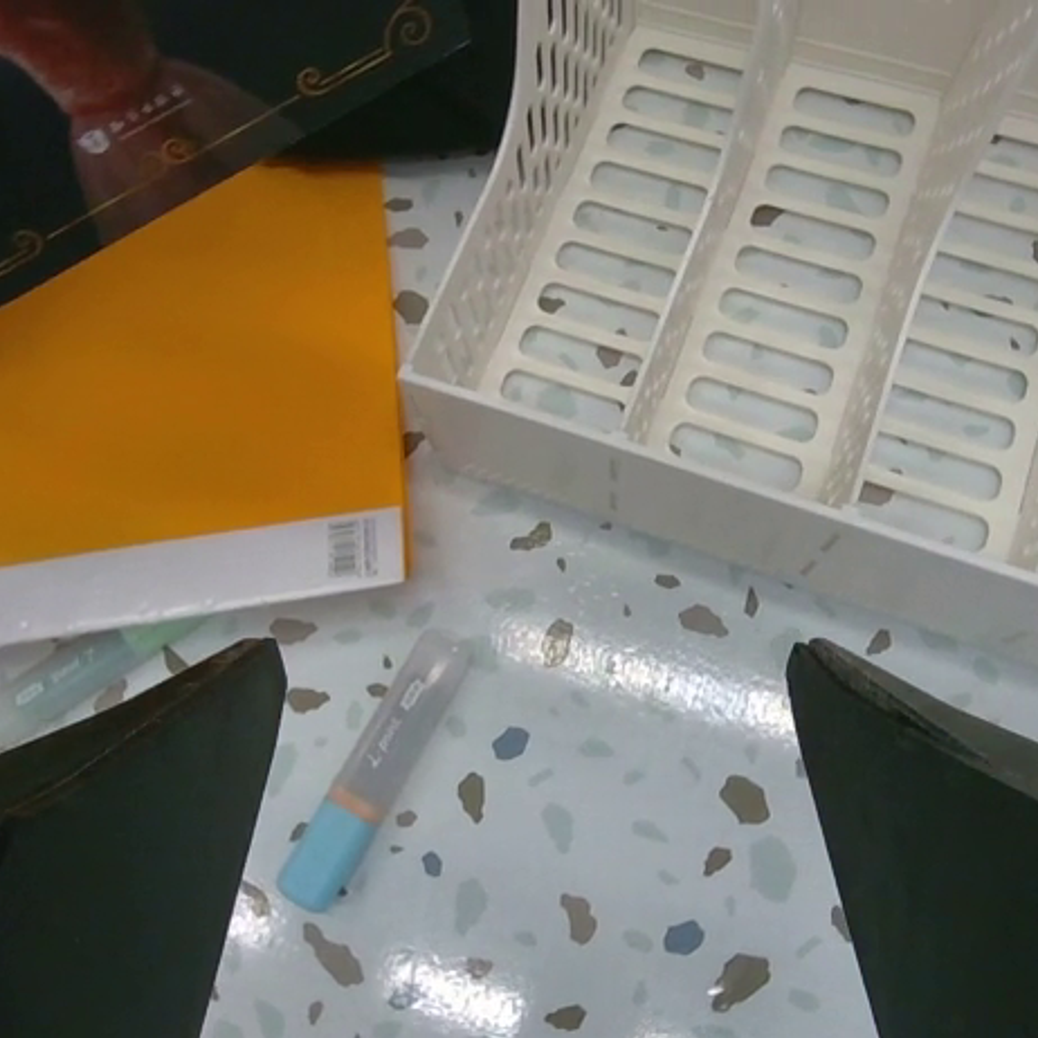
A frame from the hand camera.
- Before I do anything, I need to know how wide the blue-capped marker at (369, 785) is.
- 1.0 inches
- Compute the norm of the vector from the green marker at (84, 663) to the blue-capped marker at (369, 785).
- 5.4 inches
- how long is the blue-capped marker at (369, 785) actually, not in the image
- 4.7 inches
